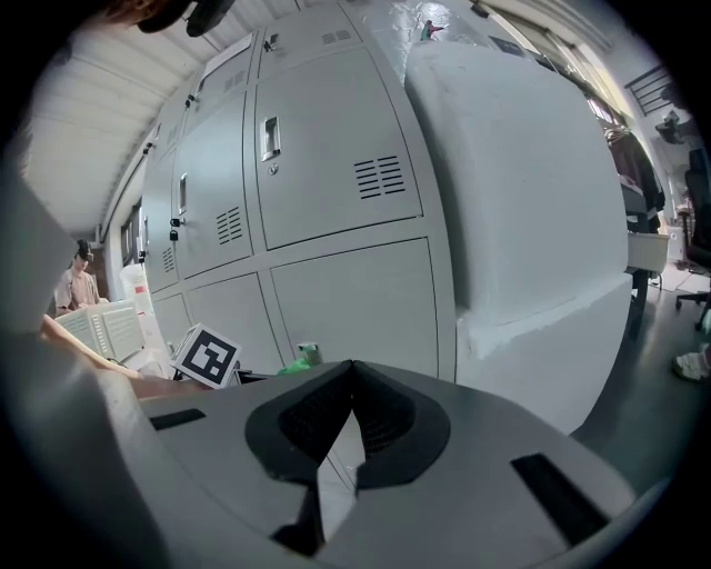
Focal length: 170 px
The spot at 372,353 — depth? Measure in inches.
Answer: ~10.9 in
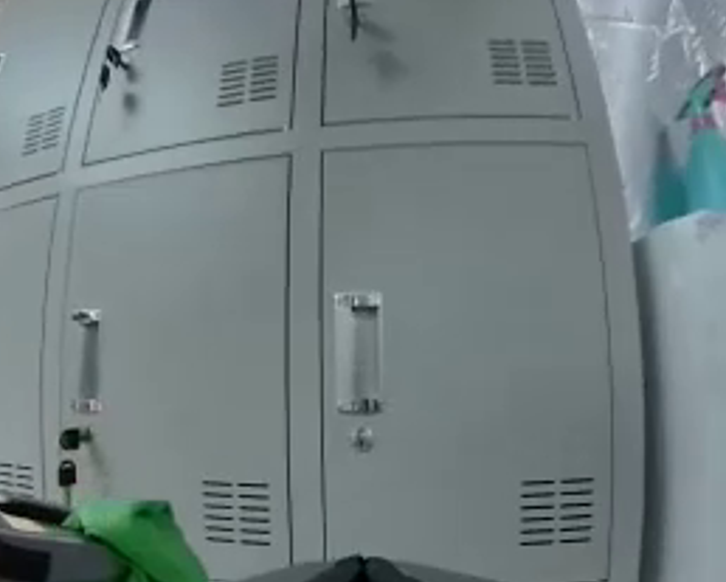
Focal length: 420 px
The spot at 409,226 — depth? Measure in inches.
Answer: ~15.8 in
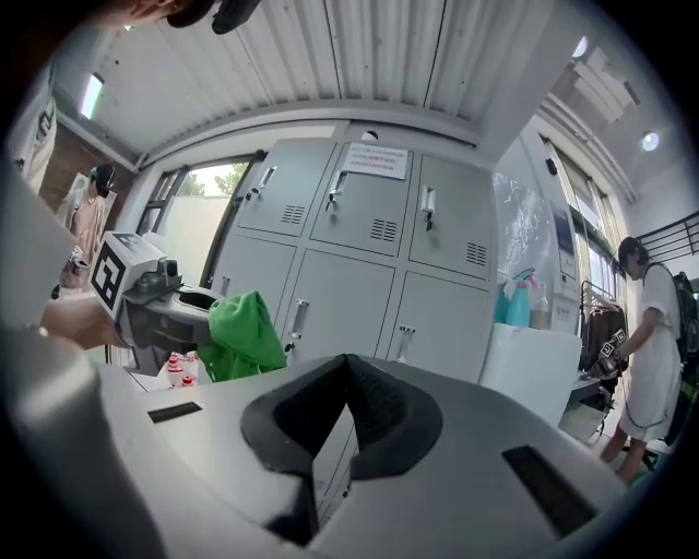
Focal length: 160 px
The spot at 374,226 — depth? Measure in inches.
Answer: ~18.2 in
